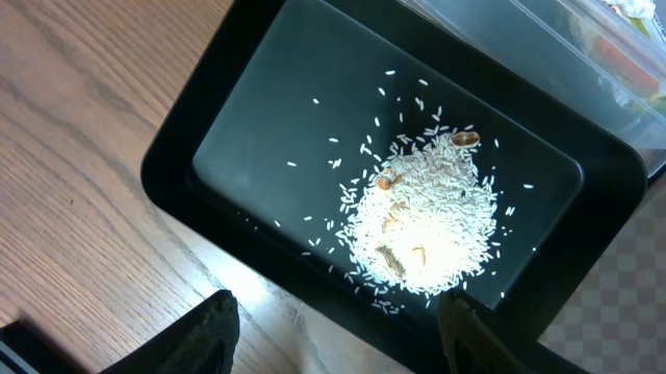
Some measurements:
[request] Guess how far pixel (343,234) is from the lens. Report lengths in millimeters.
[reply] 249
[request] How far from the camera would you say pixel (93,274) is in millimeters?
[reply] 268
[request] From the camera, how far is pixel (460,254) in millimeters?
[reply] 243
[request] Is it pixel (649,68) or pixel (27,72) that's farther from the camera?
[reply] pixel (27,72)
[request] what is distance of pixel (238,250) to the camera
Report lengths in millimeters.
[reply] 224
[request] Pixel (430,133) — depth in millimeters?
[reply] 239
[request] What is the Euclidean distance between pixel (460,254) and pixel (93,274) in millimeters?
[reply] 286
